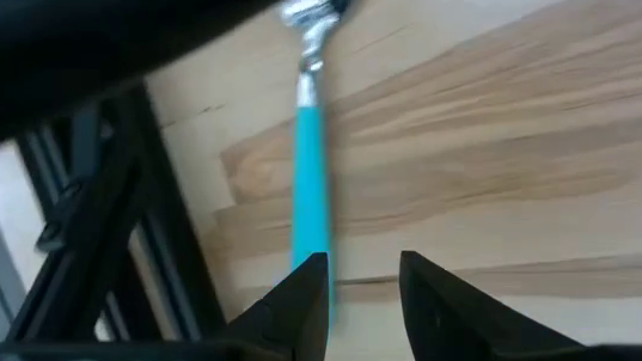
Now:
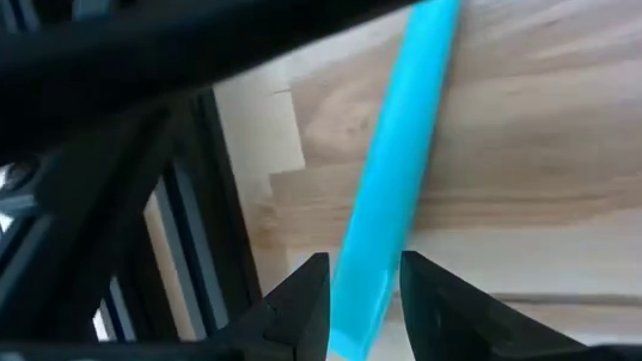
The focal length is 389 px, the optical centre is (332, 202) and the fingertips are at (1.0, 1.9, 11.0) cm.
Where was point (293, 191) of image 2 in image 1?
[230, 222]
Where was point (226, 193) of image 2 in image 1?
[183, 226]
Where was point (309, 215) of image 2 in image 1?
[242, 237]
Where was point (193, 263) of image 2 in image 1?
[164, 276]
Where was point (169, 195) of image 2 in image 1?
[144, 231]
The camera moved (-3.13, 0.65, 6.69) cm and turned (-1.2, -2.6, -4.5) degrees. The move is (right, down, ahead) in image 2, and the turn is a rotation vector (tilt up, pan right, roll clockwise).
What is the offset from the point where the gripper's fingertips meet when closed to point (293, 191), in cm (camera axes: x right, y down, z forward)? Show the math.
Match in image 1: (230, 222)
Lens distortion: small
Corrected for the turn = (230, 222) rotated by (1.2, 2.6, 4.5) degrees = (248, 206)
Parallax in x = 248 - 293 = -45 px
Pixels from centre = 248 - 332 = -84 px
Depth = (focal length * move right - pixels from centre * move ahead) / parallax = (389 * (-3.13) - (-84) * 6.69) / (-45) = (-1217.57 - (-561.96)) / (-45) = -655.61 / (-45) = 14.6 cm
Right of the camera = (x - centre x) * depth / focal length = (293 - 332) * 14.6 / 389 = -1.5 cm
Down from the camera = (y - centre y) * depth / focal length = (191 - 202) * 14.6 / 389 = -0.4 cm
Offset = (right, down, depth) - fingertips = (-1.5, -0.4, 14.6) - (1.0, 1.9, 11.0) = (-2.5, -2.3, 3.6) cm
Between the fingers? no
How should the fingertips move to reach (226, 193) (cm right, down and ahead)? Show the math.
Match in image 1: (183, 226)
Lens distortion: small
Corrected for the turn = (183, 226) rotated by (1.2, 2.6, 4.5) degrees = (202, 207)
Parallax in x = 202 - 226 = -24 px
Pixels from centre = 202 - 332 = -130 px
Depth = (focal length * move right - pixels from centre * move ahead) / parallax = (389 * (-3.13) - (-130) * 6.69) / (-24) = (-1217.57 - (-869.7)) / (-24) = -347.87 / (-24) = 14.5 cm
Right of the camera = (x - centre x) * depth / focal length = (226 - 332) * 14.5 / 389 = -4.0 cm
Down from the camera = (y - centre y) * depth / focal length = (193 - 202) * 14.5 / 389 = -0.3 cm
Offset = (right, down, depth) - fingertips = (-4.0, -0.3, 14.5) - (1.0, 1.9, 11.0) = (-5.0, -2.2, 3.5) cm
Between the fingers? no
